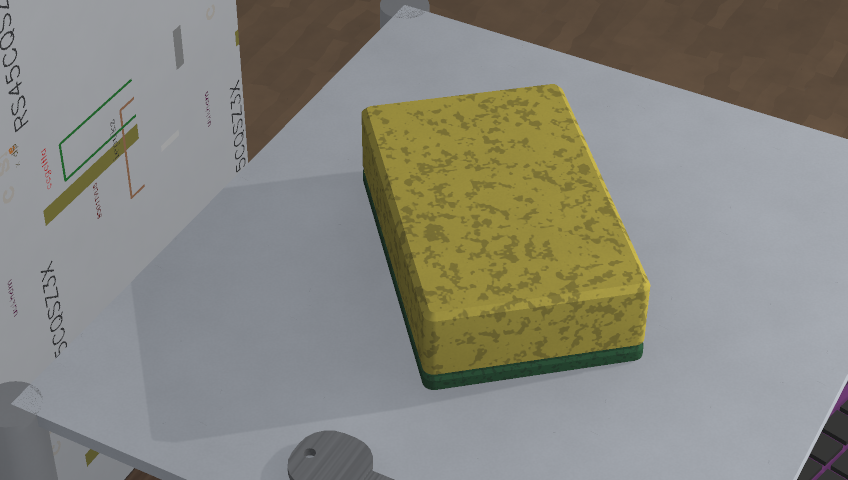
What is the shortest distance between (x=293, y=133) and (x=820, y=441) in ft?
1.24

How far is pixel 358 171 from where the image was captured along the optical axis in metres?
0.67

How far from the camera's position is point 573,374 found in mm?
594

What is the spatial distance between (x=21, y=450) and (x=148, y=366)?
48 mm

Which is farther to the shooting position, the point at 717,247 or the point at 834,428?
the point at 834,428

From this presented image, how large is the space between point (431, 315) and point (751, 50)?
6.454 ft

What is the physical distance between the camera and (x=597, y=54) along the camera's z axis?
2.46 meters

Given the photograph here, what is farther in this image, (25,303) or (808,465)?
(25,303)

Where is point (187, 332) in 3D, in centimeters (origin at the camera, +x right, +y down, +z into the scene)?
(-7.8, 3.1, 60.9)

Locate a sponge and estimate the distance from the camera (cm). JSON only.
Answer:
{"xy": [501, 237], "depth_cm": 59.5}

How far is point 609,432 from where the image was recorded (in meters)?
0.57

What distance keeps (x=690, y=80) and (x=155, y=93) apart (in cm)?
143.6

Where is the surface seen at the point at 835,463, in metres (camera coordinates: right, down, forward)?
(0.207, 0.112, 0.924)

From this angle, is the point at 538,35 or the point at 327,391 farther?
the point at 538,35

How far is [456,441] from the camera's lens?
1.876ft

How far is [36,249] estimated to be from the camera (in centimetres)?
101.2

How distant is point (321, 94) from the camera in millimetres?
709

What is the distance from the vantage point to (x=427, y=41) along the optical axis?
737 millimetres
